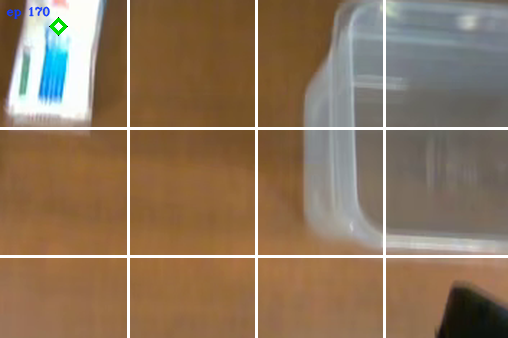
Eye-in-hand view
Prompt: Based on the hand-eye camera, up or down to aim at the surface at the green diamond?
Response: Up.

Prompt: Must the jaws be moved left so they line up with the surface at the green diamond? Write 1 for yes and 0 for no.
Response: 1

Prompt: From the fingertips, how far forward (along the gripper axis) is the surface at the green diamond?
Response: About 9.0 inches.

